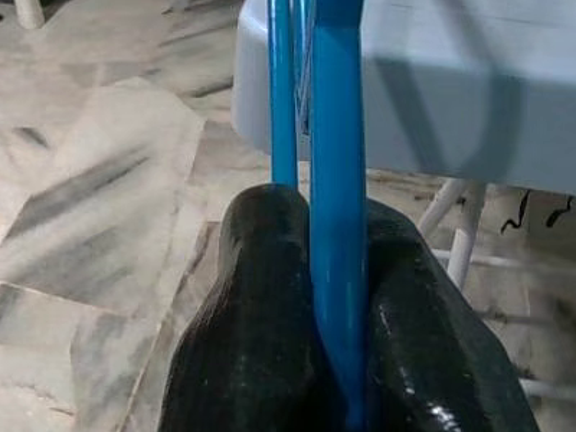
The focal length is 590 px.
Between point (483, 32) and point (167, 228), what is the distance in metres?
0.967

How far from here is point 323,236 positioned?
0.220 feet

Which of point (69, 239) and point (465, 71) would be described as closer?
point (465, 71)

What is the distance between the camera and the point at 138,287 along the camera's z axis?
3.328 feet

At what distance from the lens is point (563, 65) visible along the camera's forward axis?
181 mm

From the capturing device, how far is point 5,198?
1159mm

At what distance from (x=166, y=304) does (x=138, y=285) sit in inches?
2.60

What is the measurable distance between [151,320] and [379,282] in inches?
37.15

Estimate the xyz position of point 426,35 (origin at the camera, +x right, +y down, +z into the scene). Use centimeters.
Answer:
(4.5, -5.9, 19.0)

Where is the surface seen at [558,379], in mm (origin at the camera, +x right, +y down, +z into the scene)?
(413, 250, 913)

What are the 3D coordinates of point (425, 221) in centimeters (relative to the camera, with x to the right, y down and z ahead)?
(17.0, 0.6, 72.8)

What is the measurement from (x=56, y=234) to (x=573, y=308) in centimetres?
93.1

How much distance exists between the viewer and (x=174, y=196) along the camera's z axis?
1.175 metres

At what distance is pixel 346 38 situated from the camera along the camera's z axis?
0.074 meters

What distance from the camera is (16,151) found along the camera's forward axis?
1.262 m

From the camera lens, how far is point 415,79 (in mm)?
174

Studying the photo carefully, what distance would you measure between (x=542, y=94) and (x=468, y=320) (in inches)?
5.13

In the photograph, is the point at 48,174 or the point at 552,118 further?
the point at 48,174

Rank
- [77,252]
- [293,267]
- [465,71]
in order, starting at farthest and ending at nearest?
[77,252] → [465,71] → [293,267]

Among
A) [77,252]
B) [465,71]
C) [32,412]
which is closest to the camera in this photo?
[465,71]

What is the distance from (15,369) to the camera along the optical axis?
0.902 meters

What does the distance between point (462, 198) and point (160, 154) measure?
0.761 meters

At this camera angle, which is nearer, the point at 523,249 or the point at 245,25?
the point at 245,25
